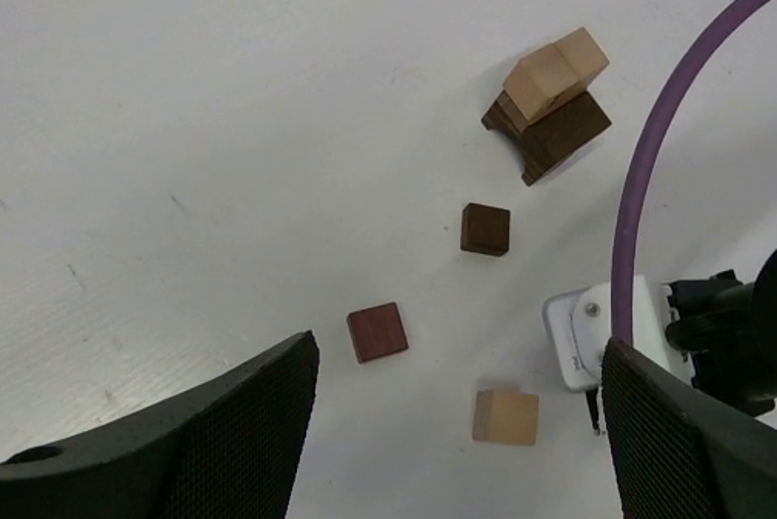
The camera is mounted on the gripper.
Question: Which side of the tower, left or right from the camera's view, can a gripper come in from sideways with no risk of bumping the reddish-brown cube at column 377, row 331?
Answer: right

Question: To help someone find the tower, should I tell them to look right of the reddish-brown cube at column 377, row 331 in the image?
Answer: yes

